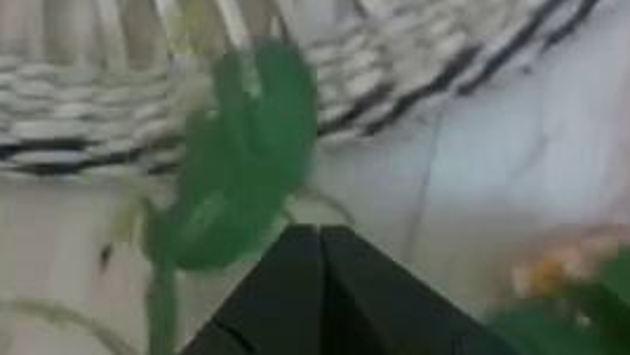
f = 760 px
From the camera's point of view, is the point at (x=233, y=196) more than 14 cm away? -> yes
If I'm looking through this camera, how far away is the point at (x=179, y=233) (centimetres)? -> 19.8 cm
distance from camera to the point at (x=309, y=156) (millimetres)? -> 199 mm
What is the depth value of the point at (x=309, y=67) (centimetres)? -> 19.6 cm
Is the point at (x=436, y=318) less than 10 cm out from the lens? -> yes
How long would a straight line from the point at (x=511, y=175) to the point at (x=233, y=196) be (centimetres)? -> 7.6 cm
